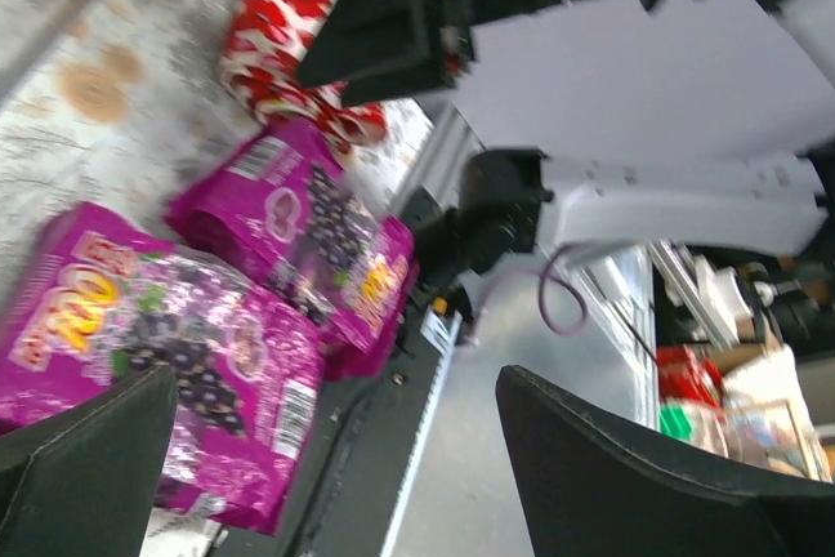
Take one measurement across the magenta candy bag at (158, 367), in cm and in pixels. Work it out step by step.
Real span: about 16.4 cm
Edge pixels: (5, 317), (310, 417)
Apparent span = sqrt((310 - 5)^2 + (417 - 317)^2) = 321 px
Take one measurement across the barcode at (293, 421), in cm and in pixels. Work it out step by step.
Real span: about 4.4 cm
Edge pixels: (286, 457), (302, 385)
Apparent span = sqrt((302 - 286)^2 + (457 - 385)^2) = 74 px
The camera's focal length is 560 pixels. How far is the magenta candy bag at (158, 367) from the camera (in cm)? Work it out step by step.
Depth = focal length * real span / apparent span = 560 * 16.4 / 321 = 28.6 cm
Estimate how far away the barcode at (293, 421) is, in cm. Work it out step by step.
Depth = focal length * real span / apparent span = 560 * 4.4 / 74 = 33.3 cm
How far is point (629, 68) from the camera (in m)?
0.666
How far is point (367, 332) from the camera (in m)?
0.384
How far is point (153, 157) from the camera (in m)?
0.388
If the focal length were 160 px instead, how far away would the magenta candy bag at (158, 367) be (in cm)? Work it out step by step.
Depth = focal length * real span / apparent span = 160 * 16.4 / 321 = 8.2 cm
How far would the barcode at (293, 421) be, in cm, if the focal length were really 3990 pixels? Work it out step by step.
Depth = focal length * real span / apparent span = 3990 * 4.4 / 74 = 237.2 cm
